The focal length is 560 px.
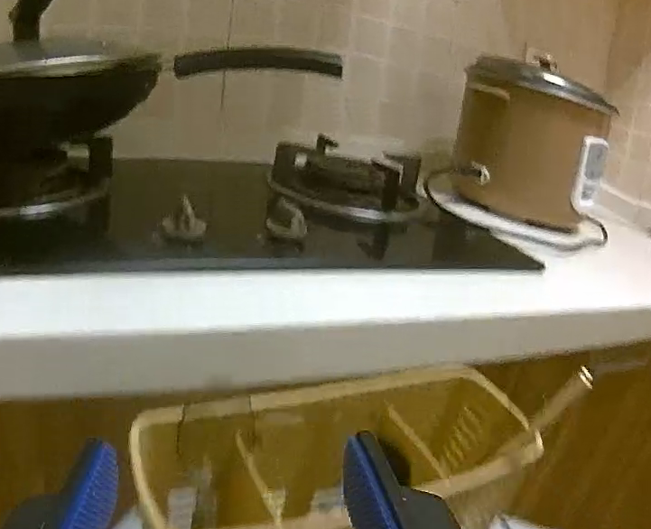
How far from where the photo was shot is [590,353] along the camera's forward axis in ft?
2.012

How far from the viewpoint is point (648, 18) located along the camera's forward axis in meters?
1.103

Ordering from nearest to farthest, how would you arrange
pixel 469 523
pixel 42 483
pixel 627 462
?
pixel 469 523, pixel 42 483, pixel 627 462

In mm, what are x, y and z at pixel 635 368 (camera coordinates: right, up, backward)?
(447, -135, -696)

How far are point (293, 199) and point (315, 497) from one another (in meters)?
0.439

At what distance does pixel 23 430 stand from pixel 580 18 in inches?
53.96

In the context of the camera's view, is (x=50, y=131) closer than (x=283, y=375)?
No

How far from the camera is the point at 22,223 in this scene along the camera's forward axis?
18.44 inches

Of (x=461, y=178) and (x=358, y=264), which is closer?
(x=358, y=264)

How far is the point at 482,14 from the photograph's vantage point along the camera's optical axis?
1042mm

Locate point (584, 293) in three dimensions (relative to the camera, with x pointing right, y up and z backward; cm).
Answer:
(30.2, -2.8, -59.4)

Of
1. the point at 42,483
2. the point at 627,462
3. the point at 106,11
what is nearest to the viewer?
the point at 42,483

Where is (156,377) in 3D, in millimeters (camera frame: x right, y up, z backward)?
(-114, -77, -360)

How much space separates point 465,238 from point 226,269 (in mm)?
334

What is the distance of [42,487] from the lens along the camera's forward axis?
376mm

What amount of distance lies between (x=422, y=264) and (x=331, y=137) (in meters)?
0.521

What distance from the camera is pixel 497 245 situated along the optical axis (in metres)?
0.668

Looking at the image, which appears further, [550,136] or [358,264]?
[550,136]

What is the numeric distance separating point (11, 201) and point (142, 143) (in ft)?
1.288

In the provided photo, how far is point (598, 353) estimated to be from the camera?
0.622m

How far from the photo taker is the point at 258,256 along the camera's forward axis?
1.567 ft

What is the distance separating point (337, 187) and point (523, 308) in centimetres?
29.5

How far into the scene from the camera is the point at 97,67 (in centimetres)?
45.1
